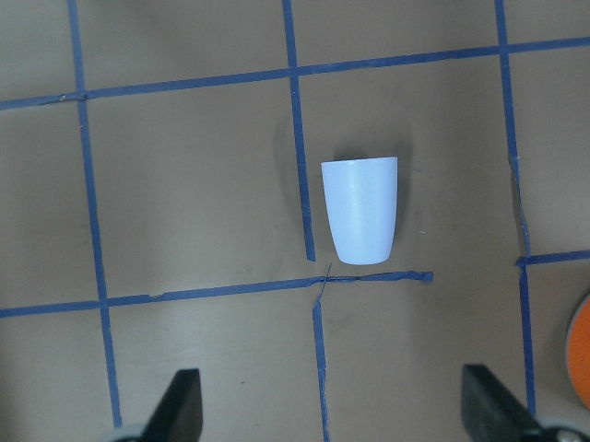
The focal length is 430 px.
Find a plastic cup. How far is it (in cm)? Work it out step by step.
Pixel: (359, 186)
Endpoints: (358, 159), (366, 264)
Size in pixels = √((366 - 358)² + (264 - 159)²) = 105 px
Actual size ≈ 10.7 cm
Depth = focal length × actual size / size in pixels = 430 × 10.7 / 105 = 43.8 cm
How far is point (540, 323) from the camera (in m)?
0.492
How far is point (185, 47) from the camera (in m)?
0.482
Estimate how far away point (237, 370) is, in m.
0.500
